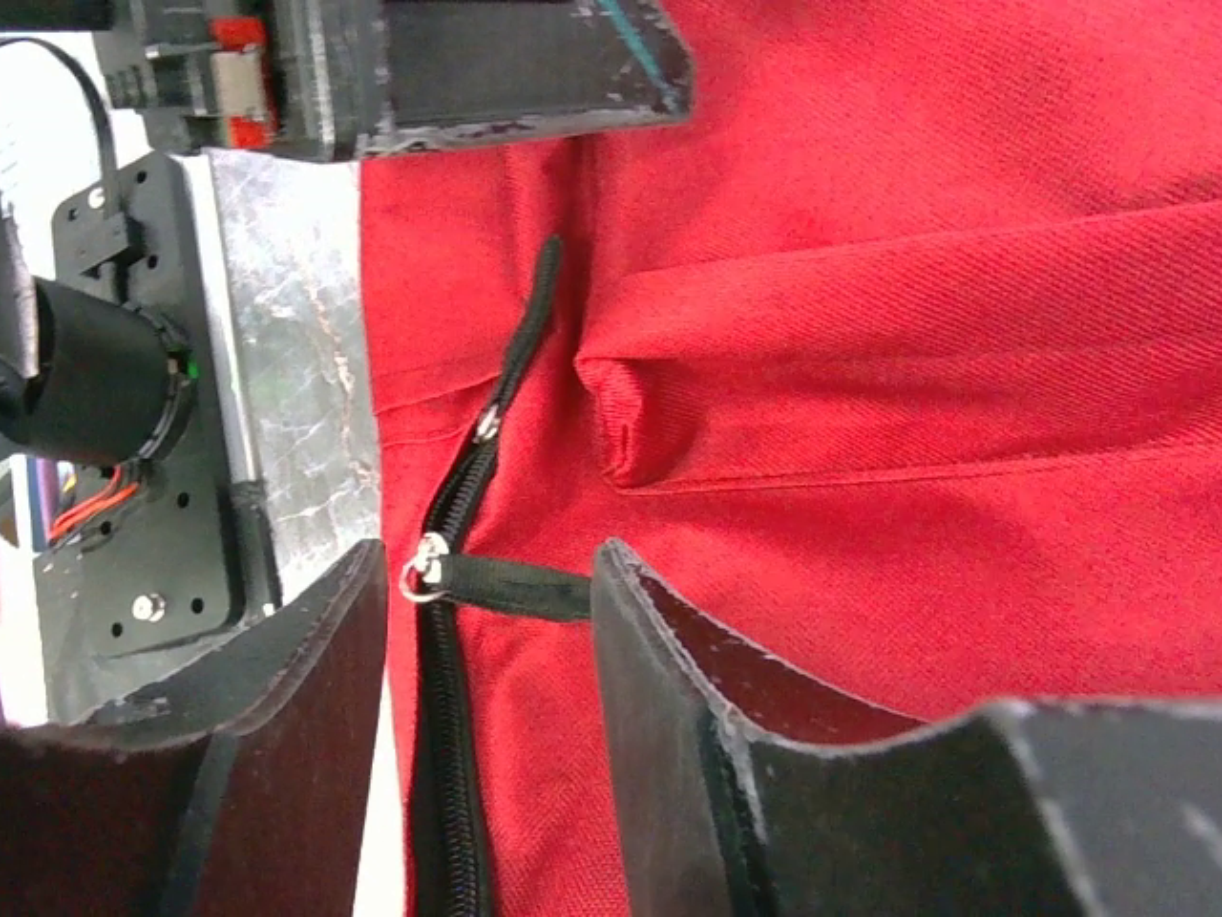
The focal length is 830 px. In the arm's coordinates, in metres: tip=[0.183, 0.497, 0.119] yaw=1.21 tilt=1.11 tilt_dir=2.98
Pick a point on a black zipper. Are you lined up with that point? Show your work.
Black zipper: pixel (449, 812)
Where the gripper would land if lowered vertically: (547, 564)
Error right in the picture ≈ -0.020 m
Error up in the picture ≈ -0.051 m
Picture right, in the arm's axes = (cos(yaw), sin(yaw)) = (cos(1.21), sin(1.21)) = (0.353, 0.936)
Picture up, in the arm's axes = (-sin(yaw), cos(yaw)) = (-0.936, 0.353)
Move = error right × picture right + error up × picture up = -0.020 × (0.353, 0.936) + (-0.051) × (-0.936, 0.353) = (0.041, -0.037) m
Target = tip + move = (0.183, 0.497) + (0.041, -0.037) = (0.224, 0.460) m
Distance to move = √(0.041² + (-0.037)²) = 0.055 m
Lined up (within 0.02 m)? 0.055 ≥ 0.02, so no
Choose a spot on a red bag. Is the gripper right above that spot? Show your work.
Red bag: pixel (921, 373)
Where the gripper would land if lowered vertically: (547, 564)
Error right in the picture ≈ 0.077 m
Error up in the picture ≈ 0.034 m
Picture right, in the arm's axes = (cos(yaw), sin(yaw)) = (cos(1.21), sin(1.21)) = (0.353, 0.936)
Picture up, in the arm's axes = (-sin(yaw), cos(yaw)) = (-0.936, 0.353)
Move = error right × picture right + error up × picture up = 0.077 × (0.353, 0.936) + 0.034 × (-0.936, 0.353) = (-0.005, 0.084) m
Target = tip + move = (0.183, 0.497) + (-0.005, 0.084) = (0.178, 0.581) m
Distance to move = √((-0.005)² + 0.084²) = 0.084 m
Lined up (within 0.02 m)? 0.084 ≥ 0.02, so no
